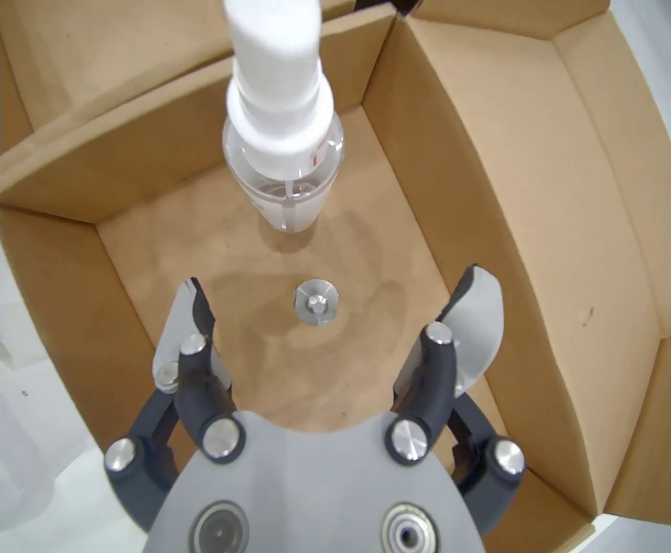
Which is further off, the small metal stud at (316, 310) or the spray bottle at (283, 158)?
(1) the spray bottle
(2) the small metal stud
2
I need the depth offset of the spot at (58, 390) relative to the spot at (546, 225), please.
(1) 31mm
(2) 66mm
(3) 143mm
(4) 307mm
1
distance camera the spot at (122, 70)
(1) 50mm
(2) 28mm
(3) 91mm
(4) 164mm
4
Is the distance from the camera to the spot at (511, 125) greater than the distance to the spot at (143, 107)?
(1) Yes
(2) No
1
